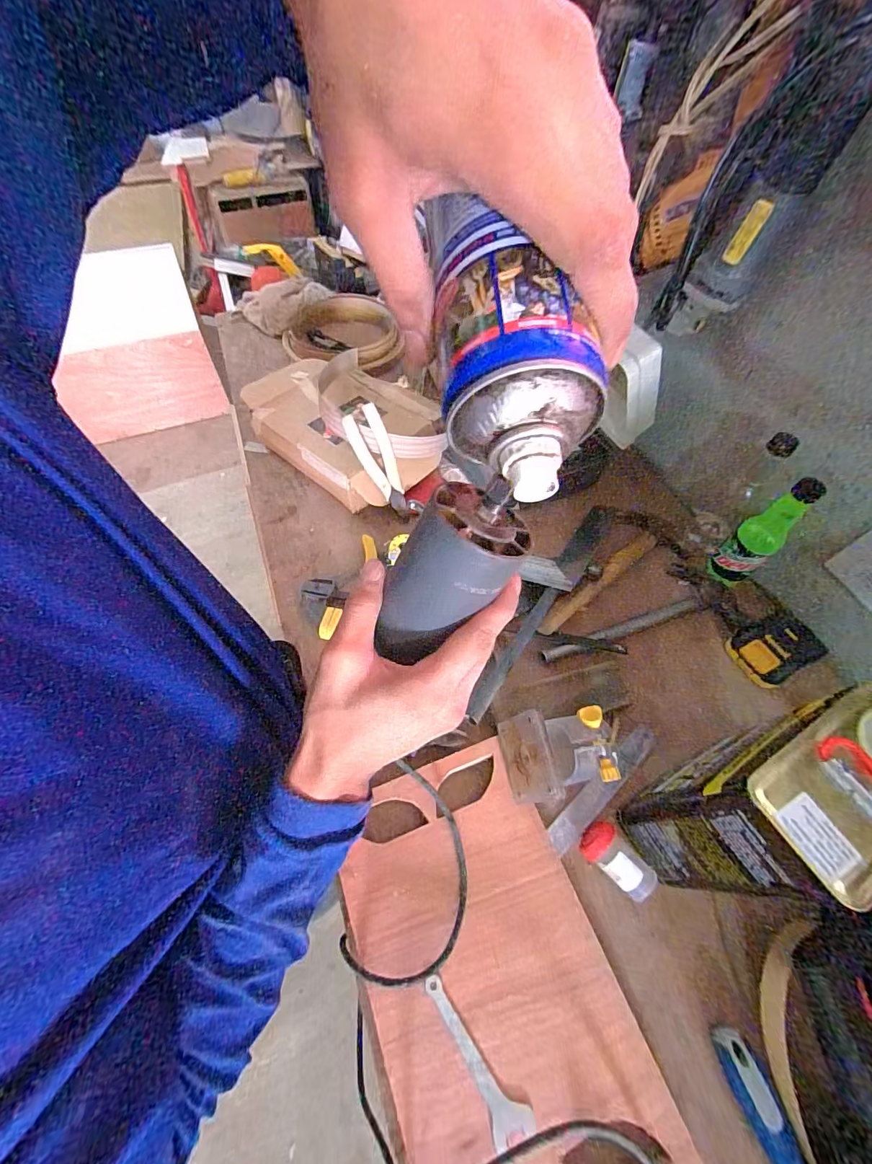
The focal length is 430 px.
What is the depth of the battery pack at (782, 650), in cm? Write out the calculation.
Edges: (740, 669), (807, 626)
Real size parallel to the image plane ≈ 10.9 cm
Apparent size = √((807 − 740)² + (669 − 626)²) = 80 px
Distance = focal length × real size ÷ apparent size = 430 × 10.9 ÷ 80 = 58.6 cm
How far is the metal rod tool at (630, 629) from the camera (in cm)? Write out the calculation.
Edges: (543, 661), (705, 606)
Real size parallel to the image plane ≈ 25.0 cm
Apparent size = √((705 − 543)² + (661 − 606)²) = 171 px
Distance = focal length × real size ÷ apparent size = 430 × 25.0 ÷ 171 = 62.9 cm
